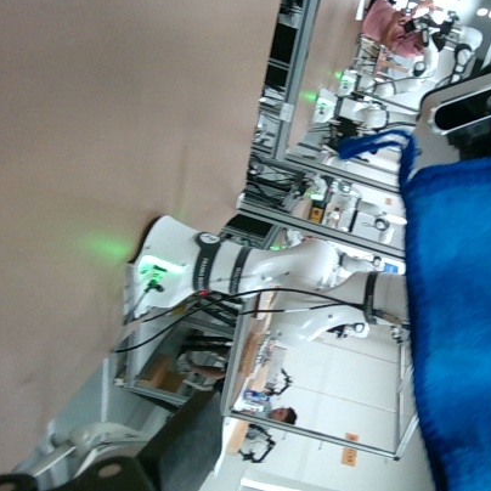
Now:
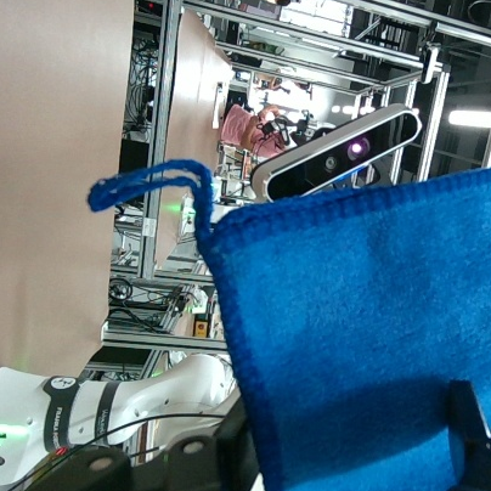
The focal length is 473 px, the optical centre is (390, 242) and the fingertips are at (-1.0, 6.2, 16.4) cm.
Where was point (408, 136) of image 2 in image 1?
out of view
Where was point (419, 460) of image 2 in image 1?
out of view
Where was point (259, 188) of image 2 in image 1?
[426, 114]
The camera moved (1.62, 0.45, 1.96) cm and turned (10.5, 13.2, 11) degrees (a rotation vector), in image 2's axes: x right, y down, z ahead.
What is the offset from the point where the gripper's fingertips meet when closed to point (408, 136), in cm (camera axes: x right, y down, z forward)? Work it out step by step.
Same point in image 1: out of view, so can't triangulate
Depth by eye ≈ 31.5 cm
Right of the camera = (x − centre x) × depth ÷ focal length = (408 − 390) × 31.5 ÷ 473 = 1.2 cm
Down from the camera = (y − centre y) × depth ÷ focal length = (136 − 242) × 31.5 ÷ 473 = -7.1 cm
From the fingertips = (right, down, depth) − fingertips = (1.2, -7.1, 31.5) − (-1.0, 6.2, 16.4) = (2.2, -13.3, 15.1) cm
Between the fingers? no
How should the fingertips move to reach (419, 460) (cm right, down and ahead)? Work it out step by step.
Same point in image 1: out of view, so can't triangulate
Depth by eye ≈ 15.5 cm
Right of the camera = (x − centre x) × depth ÷ focal length = (419 − 390) × 15.5 ÷ 473 = 1.0 cm
Down from the camera = (y − centre y) × depth ÷ focal length = (460 − 242) × 15.5 ÷ 473 = 7.1 cm
From the fingertips = (right, down, depth) − fingertips = (1.0, 7.1, 15.5) − (-1.0, 6.2, 16.4) = (2.0, 0.9, -0.9) cm
Between the fingers? yes
